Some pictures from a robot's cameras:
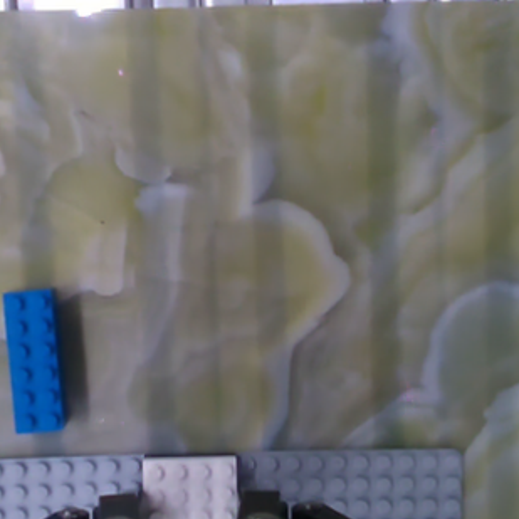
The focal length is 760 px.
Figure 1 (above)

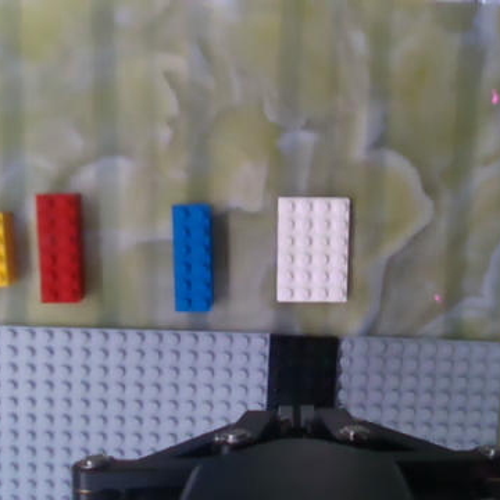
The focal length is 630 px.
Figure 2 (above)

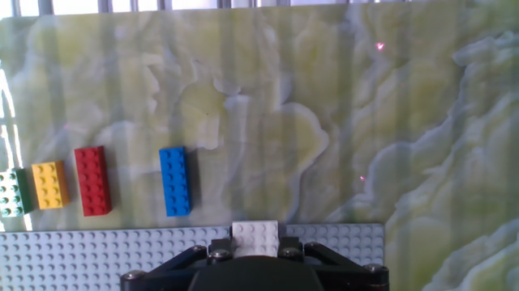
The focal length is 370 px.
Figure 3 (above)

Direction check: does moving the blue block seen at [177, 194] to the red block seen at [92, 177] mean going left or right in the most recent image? left
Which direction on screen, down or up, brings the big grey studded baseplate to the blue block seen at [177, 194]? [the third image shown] up
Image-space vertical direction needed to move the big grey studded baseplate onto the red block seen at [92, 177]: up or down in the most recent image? up
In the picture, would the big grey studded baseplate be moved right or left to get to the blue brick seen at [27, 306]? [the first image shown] left
